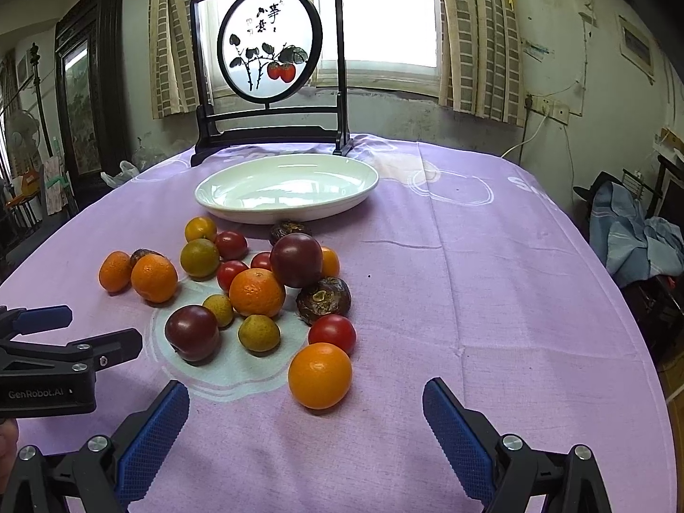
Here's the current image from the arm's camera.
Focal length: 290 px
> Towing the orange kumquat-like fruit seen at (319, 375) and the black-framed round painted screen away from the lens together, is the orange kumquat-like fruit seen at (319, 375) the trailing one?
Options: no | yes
yes
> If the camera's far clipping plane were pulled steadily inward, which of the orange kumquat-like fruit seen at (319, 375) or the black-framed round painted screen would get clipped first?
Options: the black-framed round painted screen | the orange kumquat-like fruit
the black-framed round painted screen
